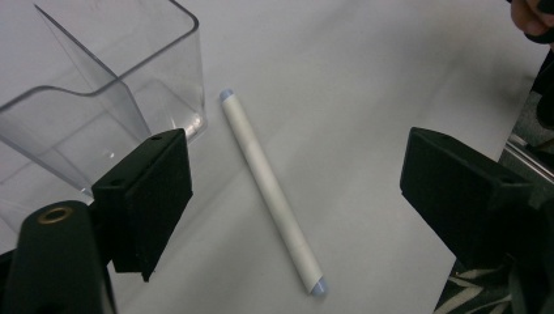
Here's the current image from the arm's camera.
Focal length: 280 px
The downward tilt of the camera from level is 65 degrees.
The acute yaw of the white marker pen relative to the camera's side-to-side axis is 64 degrees.
